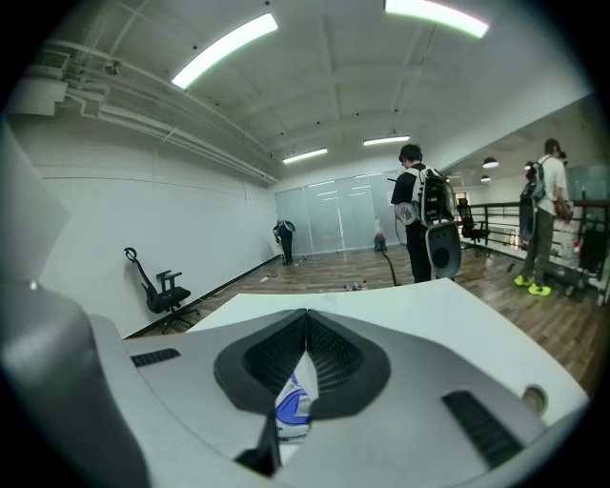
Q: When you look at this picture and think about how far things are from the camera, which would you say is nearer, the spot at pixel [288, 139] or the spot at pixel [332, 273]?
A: spot at pixel [332, 273]
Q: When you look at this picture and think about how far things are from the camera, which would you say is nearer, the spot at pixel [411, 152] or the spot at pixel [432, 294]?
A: spot at pixel [432, 294]
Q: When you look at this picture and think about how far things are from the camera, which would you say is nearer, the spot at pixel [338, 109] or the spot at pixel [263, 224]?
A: spot at pixel [338, 109]
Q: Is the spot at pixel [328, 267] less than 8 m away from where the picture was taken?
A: yes
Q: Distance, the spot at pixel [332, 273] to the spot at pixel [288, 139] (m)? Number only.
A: 3.68
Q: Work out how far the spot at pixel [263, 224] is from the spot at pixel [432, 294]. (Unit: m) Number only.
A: 4.39
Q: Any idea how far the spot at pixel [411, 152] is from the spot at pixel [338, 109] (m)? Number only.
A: 2.93
